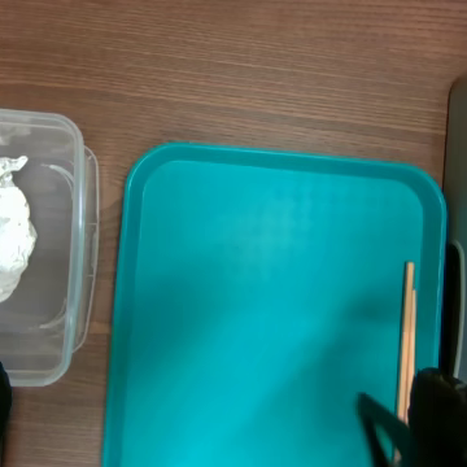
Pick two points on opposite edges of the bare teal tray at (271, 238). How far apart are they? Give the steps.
True size ≈ 30.5 cm
Opposite edges: (116, 302), (439, 327)
Size in the image = sqrt((439 - 116)^2 + (327 - 302)^2) = 324 px
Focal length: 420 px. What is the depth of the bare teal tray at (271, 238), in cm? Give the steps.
Depth = focal length * true size / size in the image = 420 * 30.5 / 324 = 39.5 cm
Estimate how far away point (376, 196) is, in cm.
40.9
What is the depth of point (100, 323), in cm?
38.6
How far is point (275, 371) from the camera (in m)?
0.397
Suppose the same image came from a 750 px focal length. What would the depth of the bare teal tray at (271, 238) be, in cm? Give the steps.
Depth = focal length * true size / size in the image = 750 * 30.5 / 324 = 70.6 cm
